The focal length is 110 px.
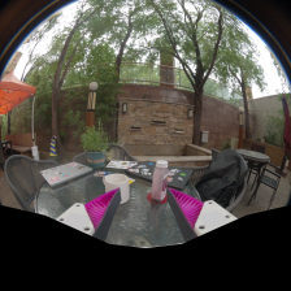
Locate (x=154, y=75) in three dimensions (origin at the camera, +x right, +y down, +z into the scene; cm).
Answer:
(25.1, -224.0, 320.2)

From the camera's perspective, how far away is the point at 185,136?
3.750 metres

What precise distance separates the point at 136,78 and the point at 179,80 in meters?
1.489

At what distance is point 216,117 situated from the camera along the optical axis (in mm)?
3682

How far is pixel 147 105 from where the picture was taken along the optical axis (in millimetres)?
3451

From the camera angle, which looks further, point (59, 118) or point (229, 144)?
point (229, 144)

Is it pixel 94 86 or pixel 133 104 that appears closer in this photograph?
pixel 94 86

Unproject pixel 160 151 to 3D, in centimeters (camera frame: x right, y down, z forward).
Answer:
(46.7, 21.3, 371.9)

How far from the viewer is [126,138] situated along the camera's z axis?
353.4 cm

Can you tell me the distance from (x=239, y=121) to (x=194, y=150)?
3.234 meters

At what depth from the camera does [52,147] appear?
2.497 m

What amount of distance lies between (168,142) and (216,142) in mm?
2019

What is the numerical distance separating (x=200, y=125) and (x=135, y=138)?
2310mm

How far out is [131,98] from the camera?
10.910 ft

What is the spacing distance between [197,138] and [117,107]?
289.7 centimetres

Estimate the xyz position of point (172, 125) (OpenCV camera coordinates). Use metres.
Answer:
(0.853, -0.643, 3.643)

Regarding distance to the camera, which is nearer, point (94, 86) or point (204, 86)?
point (94, 86)

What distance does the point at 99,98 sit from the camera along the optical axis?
9.203 feet

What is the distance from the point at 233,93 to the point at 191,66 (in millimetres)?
2431

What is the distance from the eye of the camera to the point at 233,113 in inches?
147.83

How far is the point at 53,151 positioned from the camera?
2.525 meters
